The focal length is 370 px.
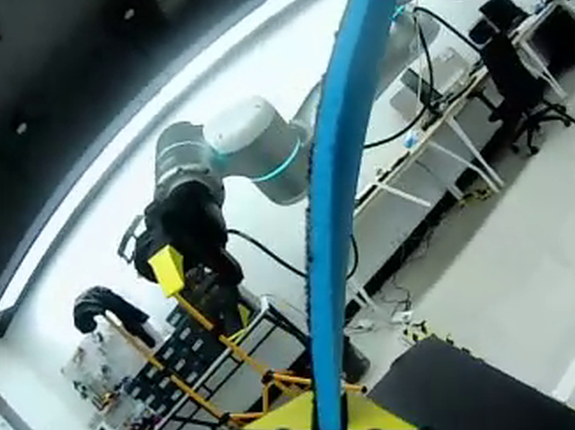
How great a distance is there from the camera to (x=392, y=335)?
2383mm

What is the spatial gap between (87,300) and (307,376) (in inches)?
71.47

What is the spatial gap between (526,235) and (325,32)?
8.447 feet

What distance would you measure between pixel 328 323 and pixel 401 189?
329.6 cm

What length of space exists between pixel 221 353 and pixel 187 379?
360 mm

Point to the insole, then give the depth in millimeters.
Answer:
(332,200), 80 millimeters

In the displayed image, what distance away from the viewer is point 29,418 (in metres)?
2.43

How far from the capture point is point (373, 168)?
3.16 metres

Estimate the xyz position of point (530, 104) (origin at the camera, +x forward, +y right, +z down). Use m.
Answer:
(2.597, 2.027, -1.018)

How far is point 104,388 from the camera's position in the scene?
9.764 feet

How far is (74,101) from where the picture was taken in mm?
2705

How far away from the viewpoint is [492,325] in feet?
5.20

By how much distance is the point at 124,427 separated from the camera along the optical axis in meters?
2.81

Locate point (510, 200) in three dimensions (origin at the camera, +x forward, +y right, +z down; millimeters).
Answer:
(2390, 1631, -150)

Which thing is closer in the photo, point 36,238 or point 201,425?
point 36,238

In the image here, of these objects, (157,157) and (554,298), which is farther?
(554,298)

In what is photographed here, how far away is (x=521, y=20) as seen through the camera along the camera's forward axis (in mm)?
3160
